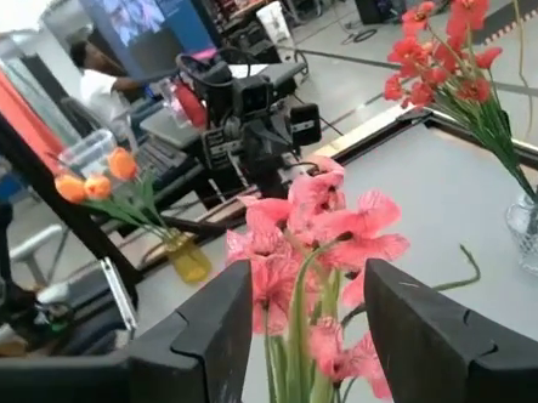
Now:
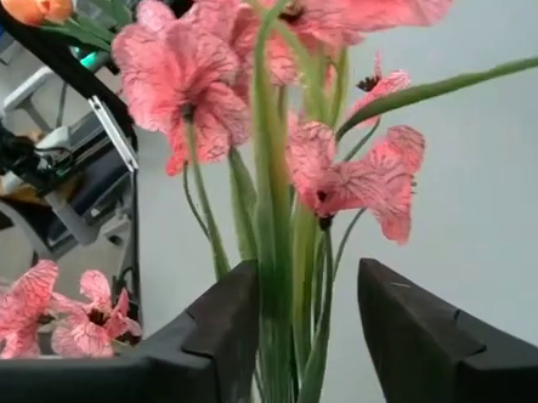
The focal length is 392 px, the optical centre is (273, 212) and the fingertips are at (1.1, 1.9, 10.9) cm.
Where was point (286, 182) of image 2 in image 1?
[308, 356]
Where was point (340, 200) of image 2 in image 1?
[347, 371]
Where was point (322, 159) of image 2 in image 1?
[337, 345]
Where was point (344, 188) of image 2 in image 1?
[349, 363]
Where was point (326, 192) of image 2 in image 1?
[338, 365]
